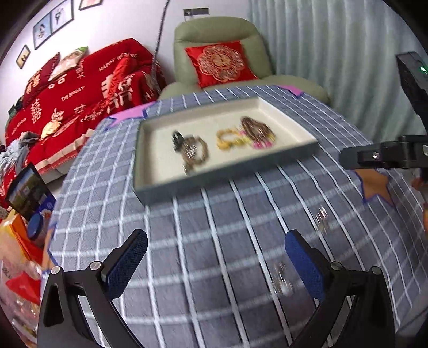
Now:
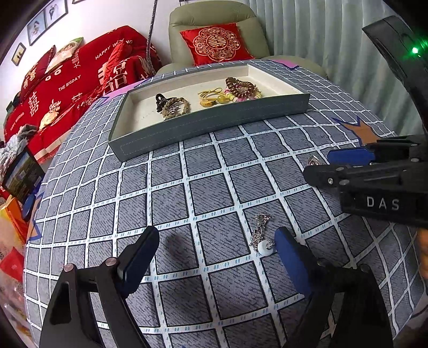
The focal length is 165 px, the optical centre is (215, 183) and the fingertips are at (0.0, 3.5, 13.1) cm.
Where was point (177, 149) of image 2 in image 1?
[200, 198]
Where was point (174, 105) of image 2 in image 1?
[192, 147]
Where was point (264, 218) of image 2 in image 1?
[280, 265]
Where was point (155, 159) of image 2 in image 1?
[182, 210]
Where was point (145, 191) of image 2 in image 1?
[176, 241]
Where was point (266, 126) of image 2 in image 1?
[280, 174]
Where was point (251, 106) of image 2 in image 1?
[267, 156]
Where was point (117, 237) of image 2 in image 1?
[154, 285]
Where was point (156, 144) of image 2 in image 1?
[179, 189]
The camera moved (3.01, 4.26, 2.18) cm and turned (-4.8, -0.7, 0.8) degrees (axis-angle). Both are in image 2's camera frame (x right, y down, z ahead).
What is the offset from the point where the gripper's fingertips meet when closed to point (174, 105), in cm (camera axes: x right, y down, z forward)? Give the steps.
Same point in image 1: (192, 147)
Lens distortion: too large to triangulate
Depth ≈ 24.2 cm
Right of the camera ≈ -6.8 cm
Down from the camera ≈ -12.6 cm
Offset = (right, down, depth) - fingertips = (-6.8, -12.6, 24.2) - (0.0, 3.5, 13.1) = (-6.8, -16.1, 11.1) cm
Would closing now pinch that exact spot? no
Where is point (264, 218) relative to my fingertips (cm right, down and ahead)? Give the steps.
Same point in image 1: (280, 265)
Lens distortion: too large to triangulate
Depth ≈ 12.8 cm
Right of the camera = (x - centre x) × depth / focal length = (264 - 215) × 12.8 / 165 = 3.8 cm
Down from the camera = (y - centre y) × depth / focal length = (218 - 183) × 12.8 / 165 = 2.7 cm
Offset = (right, down, depth) - fingertips = (3.8, 2.7, 12.8) - (0.0, 3.5, 13.1) = (3.8, -0.8, -0.3) cm
Would closing now pinch that exact spot? maybe
